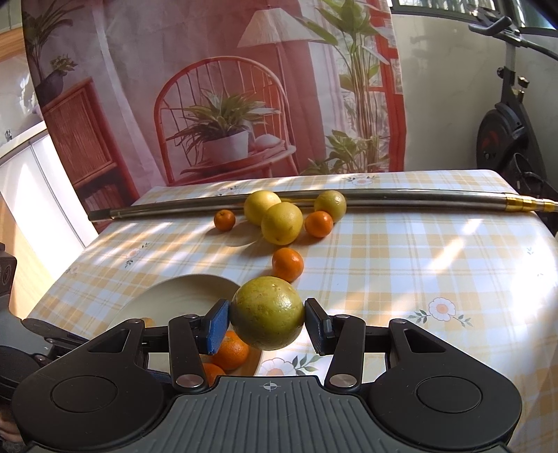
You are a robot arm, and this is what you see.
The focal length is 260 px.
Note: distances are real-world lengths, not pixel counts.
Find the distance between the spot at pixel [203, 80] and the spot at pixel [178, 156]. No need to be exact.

24 centimetres

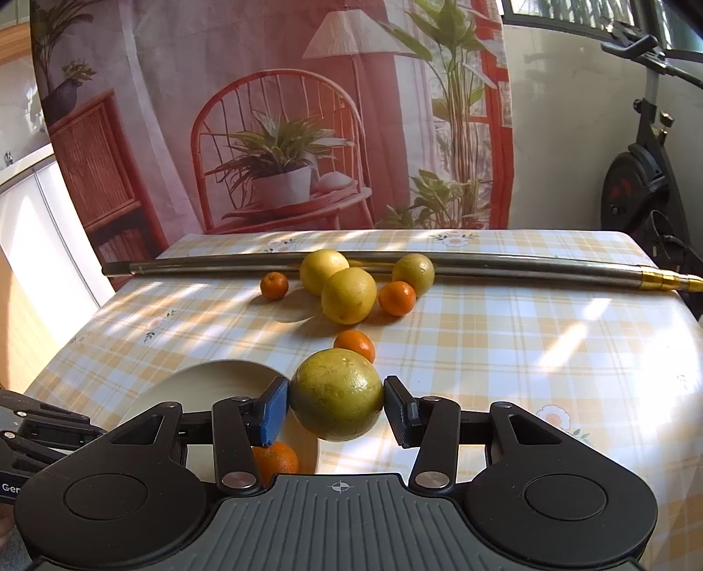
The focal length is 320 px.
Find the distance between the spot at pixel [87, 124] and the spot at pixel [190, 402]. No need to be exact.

68 centimetres

